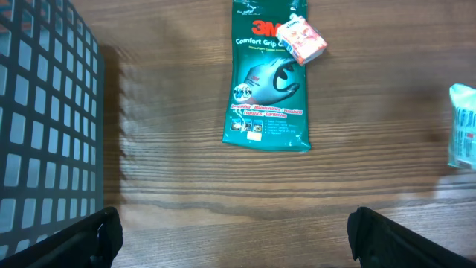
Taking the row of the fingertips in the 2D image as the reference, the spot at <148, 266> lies below it.
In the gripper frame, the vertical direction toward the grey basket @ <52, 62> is up.
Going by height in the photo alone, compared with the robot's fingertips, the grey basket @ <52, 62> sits higher.
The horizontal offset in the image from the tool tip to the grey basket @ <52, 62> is 20.6 cm to the left.
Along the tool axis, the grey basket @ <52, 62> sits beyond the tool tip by 20.1 cm.
